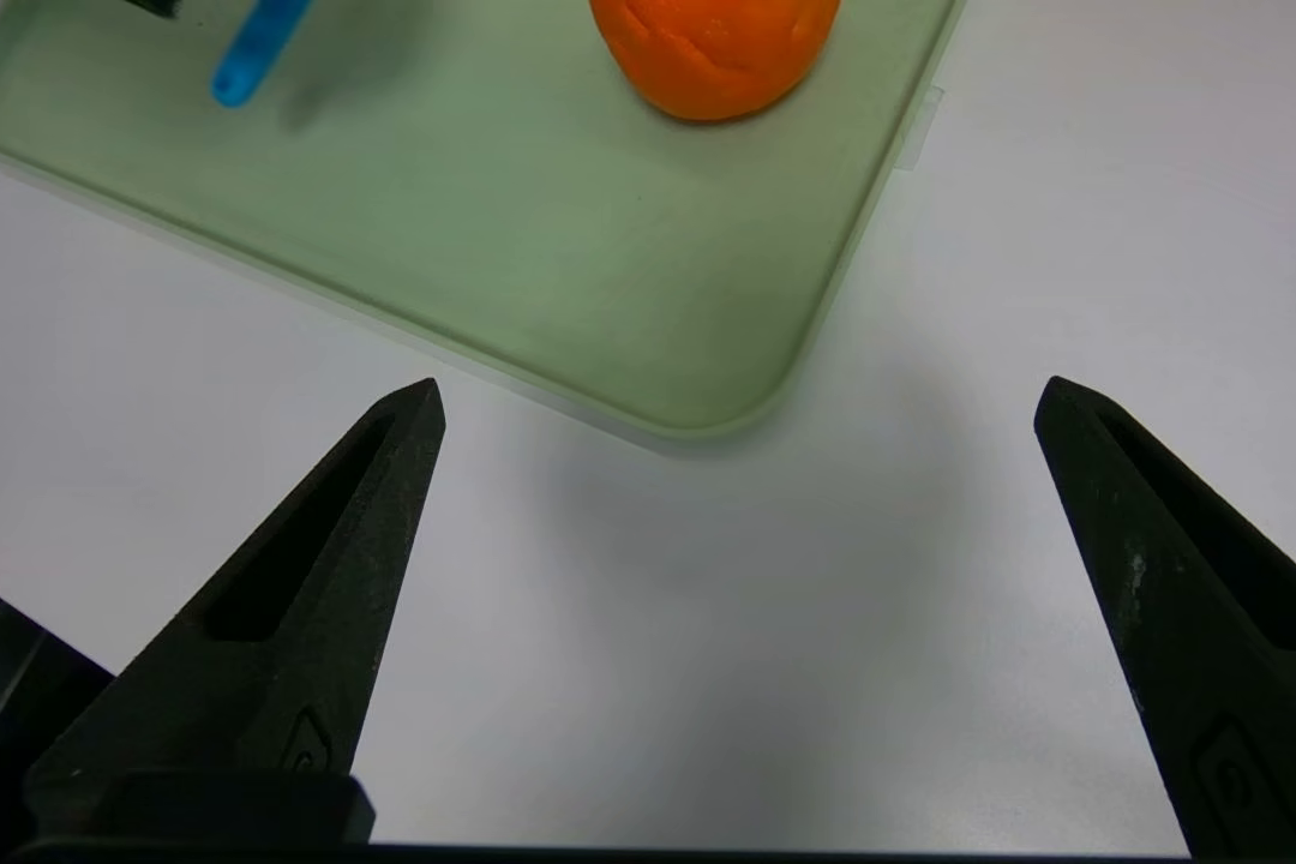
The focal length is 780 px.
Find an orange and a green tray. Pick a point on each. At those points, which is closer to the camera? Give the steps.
Orange: pixel (714, 55), depth ≈ 20.9 cm
Green tray: pixel (448, 175), depth ≈ 27.4 cm
Comparison: 20.9 < 27.4
Closer to the camera: orange
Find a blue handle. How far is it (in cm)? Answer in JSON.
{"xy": [261, 40], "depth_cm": 25.9}
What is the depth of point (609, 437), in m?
0.240
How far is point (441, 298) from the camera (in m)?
0.263
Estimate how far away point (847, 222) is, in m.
0.240
